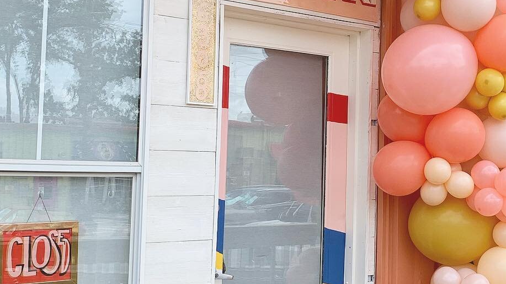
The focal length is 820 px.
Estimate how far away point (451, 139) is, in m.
3.396
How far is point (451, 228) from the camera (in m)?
3.525
